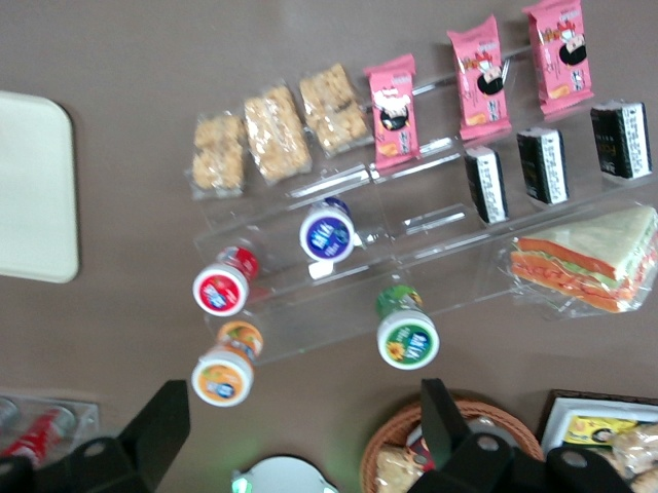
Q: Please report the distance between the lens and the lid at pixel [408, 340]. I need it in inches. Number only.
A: 14.3
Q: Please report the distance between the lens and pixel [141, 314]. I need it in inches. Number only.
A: 24.4
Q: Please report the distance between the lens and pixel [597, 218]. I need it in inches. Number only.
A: 15.6
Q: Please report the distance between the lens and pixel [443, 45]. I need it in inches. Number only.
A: 19.4
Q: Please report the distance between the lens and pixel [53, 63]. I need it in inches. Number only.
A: 20.2
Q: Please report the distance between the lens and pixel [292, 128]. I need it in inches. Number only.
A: 19.3
